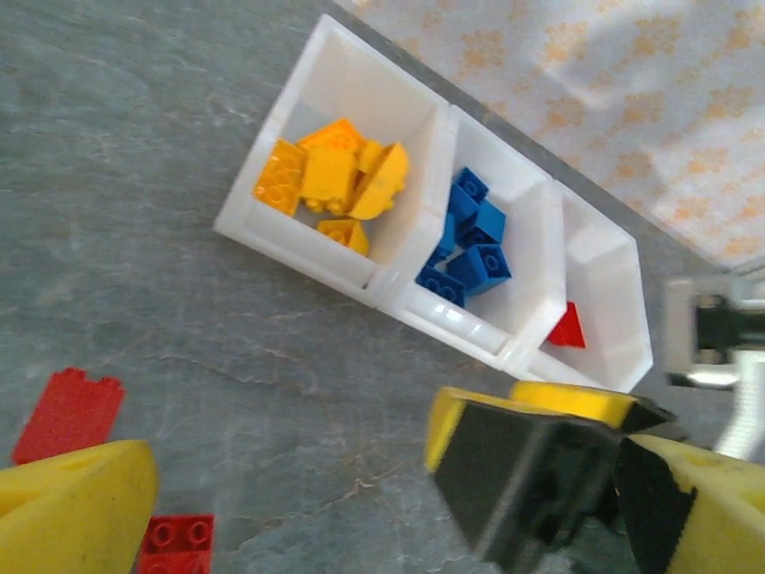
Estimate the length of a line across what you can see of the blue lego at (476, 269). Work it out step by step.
Physical size ≈ 4.4 cm
Opposite edges: (457, 279), (502, 256)
Apparent size = √((502 - 457)² + (279 - 256)²) = 51 px
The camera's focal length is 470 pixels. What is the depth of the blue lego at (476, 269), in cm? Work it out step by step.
Depth = focal length × physical size / apparent size = 470 × 4.4 / 51 = 40.5 cm
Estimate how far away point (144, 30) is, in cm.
35.2
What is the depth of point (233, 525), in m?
0.25
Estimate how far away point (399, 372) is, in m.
0.35
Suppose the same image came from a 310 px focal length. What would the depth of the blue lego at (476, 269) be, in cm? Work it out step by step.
Depth = focal length × physical size / apparent size = 310 × 4.4 / 51 = 26.7 cm
